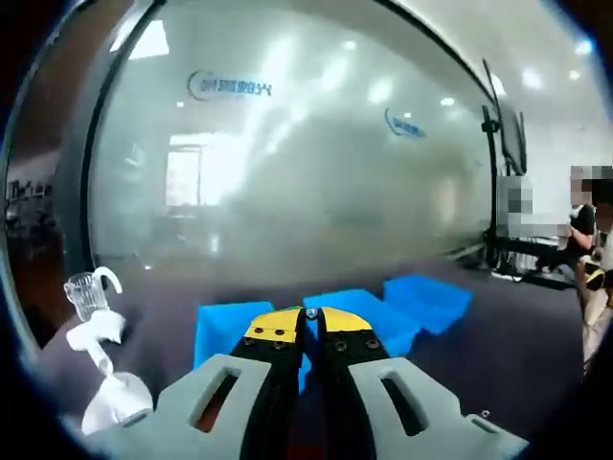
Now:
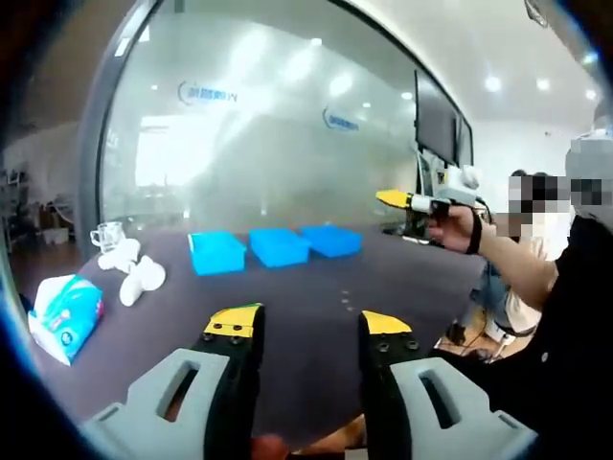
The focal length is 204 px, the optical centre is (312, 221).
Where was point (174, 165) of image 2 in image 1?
[183, 186]
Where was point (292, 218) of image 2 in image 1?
[356, 258]
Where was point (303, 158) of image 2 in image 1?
[368, 174]
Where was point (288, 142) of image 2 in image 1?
[348, 151]
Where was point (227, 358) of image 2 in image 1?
on the gripper
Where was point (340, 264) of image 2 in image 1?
[453, 349]
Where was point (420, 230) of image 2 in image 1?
[506, 262]
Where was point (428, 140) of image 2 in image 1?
[511, 147]
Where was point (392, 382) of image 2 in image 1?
on the gripper
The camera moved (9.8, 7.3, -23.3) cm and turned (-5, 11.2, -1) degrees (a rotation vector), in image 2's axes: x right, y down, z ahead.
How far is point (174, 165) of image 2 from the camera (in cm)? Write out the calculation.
Match in image 1: (183, 186)
Lens distortion: too large to triangulate
Depth: about 56.1 cm
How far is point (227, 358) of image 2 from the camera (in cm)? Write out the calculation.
Match in image 1: it moves with the camera, so can't triangulate
Depth: about 6.0 cm
